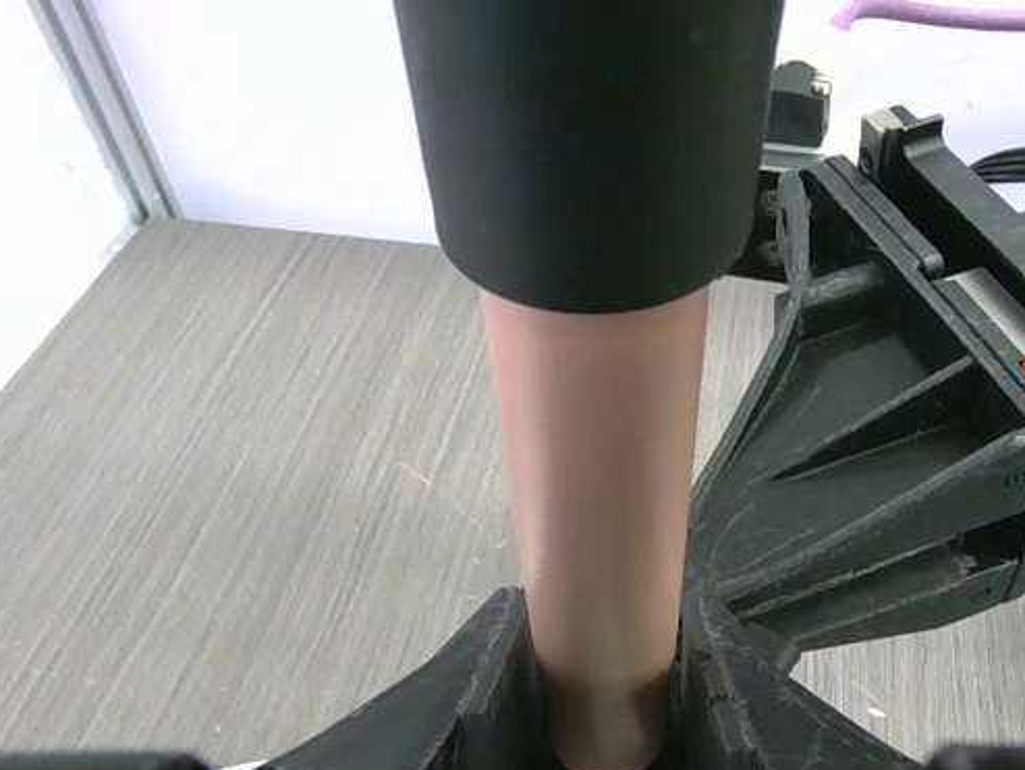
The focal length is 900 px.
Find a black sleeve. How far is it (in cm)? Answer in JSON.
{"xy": [590, 98], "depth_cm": 6.3}
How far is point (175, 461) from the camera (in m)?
0.58
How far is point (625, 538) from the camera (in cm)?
9.7
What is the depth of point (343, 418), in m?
0.60
